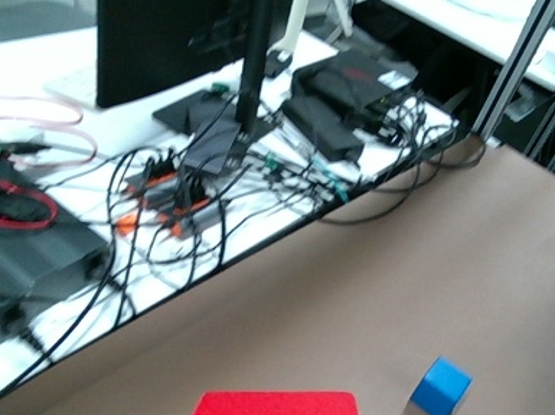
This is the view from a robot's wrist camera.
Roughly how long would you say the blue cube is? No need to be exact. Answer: 7 centimetres
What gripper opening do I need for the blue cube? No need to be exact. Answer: 5 centimetres
